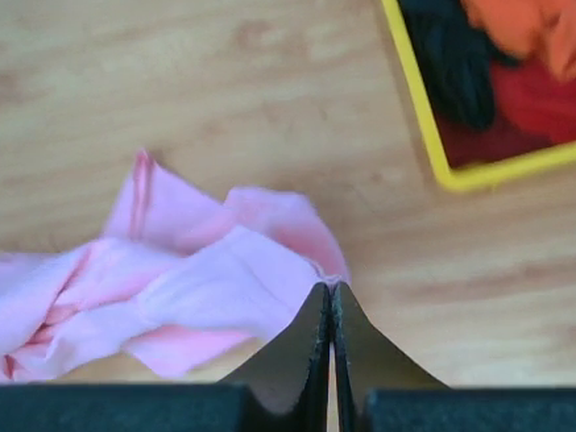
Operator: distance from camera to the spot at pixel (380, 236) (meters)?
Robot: around 0.457m
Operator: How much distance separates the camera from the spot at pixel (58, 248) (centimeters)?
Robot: around 52.4cm
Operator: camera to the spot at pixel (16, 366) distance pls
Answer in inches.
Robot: around 18.5in
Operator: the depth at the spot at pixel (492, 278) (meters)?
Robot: around 0.426m
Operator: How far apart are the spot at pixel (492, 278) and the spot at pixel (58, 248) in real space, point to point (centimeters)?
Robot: around 41.4cm
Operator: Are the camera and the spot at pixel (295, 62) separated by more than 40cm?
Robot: yes
